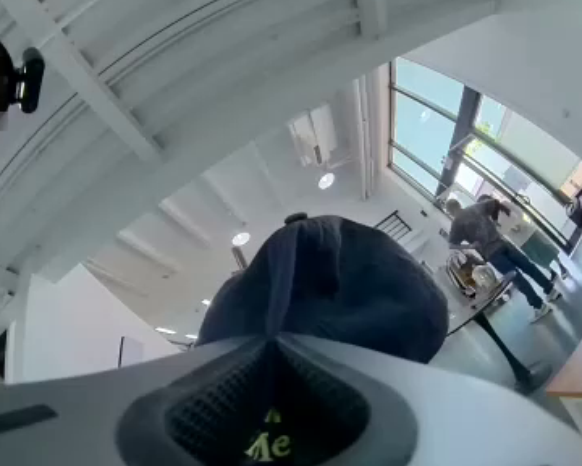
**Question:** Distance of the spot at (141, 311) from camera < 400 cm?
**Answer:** nope

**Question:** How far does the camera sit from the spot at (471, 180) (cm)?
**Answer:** 422.1

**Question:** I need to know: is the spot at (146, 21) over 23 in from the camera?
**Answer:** yep

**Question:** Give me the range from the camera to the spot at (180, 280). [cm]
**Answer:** 642.4

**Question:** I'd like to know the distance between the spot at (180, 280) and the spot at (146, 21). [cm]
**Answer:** 645.7

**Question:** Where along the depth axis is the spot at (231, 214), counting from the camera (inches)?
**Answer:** 246.6

